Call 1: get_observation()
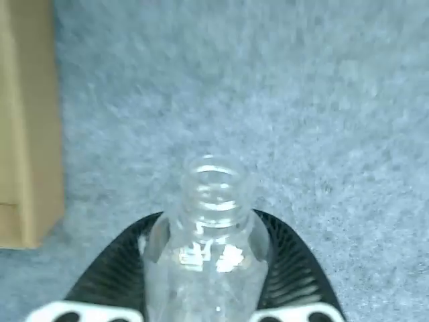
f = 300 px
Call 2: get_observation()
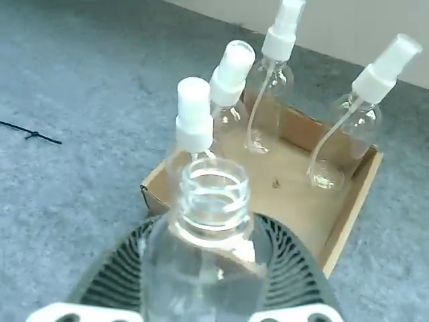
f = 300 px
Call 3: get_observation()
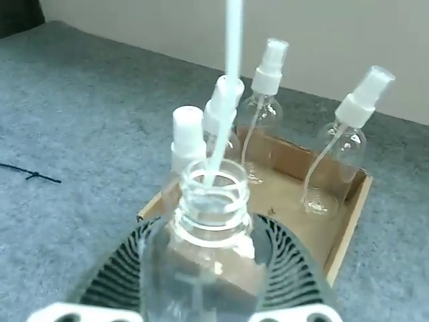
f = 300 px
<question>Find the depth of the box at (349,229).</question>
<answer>23.5 cm.</answer>
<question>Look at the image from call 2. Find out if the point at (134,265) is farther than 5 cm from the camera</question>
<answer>Yep.</answer>
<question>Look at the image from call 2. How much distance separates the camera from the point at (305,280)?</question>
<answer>8.4 cm.</answer>
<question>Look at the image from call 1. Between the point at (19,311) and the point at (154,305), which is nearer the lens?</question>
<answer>The point at (154,305).</answer>
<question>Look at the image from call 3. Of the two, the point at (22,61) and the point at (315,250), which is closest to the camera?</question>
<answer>The point at (315,250).</answer>
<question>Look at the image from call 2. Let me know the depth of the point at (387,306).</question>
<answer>22.9 cm.</answer>
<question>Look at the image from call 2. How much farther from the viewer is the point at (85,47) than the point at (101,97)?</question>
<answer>5.6 cm.</answer>
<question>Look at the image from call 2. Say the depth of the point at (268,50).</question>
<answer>22.7 cm.</answer>
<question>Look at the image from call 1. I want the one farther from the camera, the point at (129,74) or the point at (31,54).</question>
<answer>The point at (129,74).</answer>
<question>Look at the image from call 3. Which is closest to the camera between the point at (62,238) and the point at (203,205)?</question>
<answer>The point at (203,205).</answer>
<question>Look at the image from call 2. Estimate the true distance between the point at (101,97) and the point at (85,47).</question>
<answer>10.7 cm.</answer>
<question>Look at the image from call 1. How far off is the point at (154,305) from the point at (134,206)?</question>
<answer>11.1 cm.</answer>
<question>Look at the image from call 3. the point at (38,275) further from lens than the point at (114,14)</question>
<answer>Nope.</answer>
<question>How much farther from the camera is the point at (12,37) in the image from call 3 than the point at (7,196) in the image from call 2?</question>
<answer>31.3 cm.</answer>
